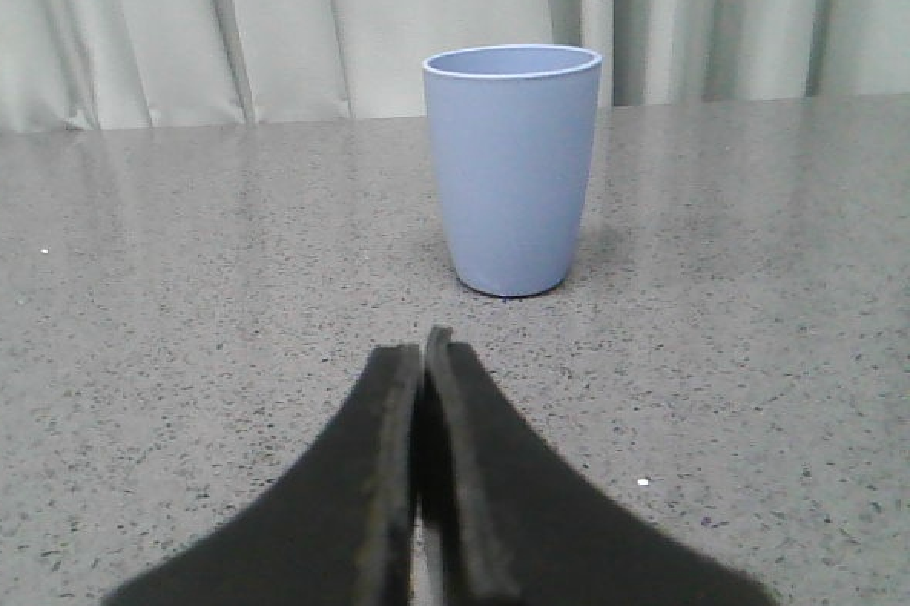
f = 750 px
Operator: how far forward must the claw go to be level with the blue cup at pixel (x=508, y=108)
[inches] Return JSON.
Robot: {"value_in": 7.9}
Operator: Is the blue cup at pixel (x=508, y=108) positioned to the left or right of the gripper in this frame? Return JSON.
Robot: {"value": "right"}
Operator: In the wrist cam view, is the blue cup at pixel (x=508, y=108) up or down from where the gripper points, and by how much (inches)? Return JSON. Positive means up.
Robot: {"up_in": 0.3}
